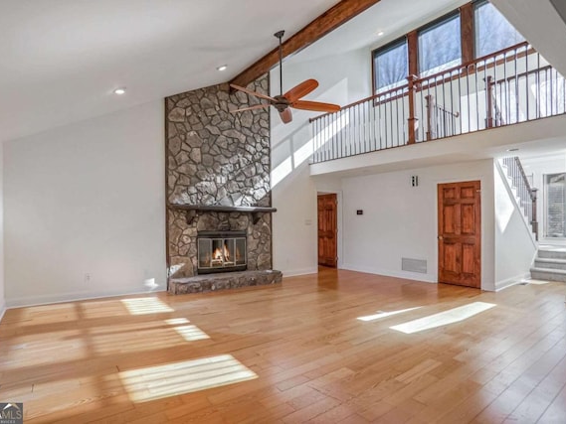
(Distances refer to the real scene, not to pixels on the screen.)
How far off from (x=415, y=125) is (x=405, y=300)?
3.12 metres

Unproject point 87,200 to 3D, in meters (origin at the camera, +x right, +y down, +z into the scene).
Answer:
(-3.16, -0.19, 5.38)

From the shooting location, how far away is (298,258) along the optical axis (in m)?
7.83

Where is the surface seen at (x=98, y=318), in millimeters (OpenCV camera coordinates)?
(-2415, 1396, 4378)

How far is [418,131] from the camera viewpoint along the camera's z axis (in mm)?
6843

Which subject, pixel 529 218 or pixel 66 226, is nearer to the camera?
pixel 66 226

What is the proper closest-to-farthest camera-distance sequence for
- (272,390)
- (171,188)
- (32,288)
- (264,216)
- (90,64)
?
1. (272,390)
2. (90,64)
3. (32,288)
4. (171,188)
5. (264,216)

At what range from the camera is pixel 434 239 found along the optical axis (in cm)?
675

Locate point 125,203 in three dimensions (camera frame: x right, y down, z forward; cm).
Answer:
(-269, -15, 571)

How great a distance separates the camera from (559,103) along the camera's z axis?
6510 millimetres

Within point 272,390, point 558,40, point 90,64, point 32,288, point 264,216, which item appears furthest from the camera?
point 264,216

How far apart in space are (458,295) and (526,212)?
336 cm

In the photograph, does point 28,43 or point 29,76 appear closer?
point 28,43

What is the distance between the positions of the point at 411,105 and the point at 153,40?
4.47 metres

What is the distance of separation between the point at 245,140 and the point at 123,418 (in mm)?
5705

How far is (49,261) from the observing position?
509cm

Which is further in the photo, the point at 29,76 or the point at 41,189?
the point at 41,189

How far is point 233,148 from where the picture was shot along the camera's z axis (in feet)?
22.8

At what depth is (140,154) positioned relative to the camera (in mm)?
5877

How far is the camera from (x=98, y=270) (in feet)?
17.9

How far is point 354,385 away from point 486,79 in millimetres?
5208

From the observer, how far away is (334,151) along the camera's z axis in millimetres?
8170

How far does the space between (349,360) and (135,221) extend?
4341 millimetres
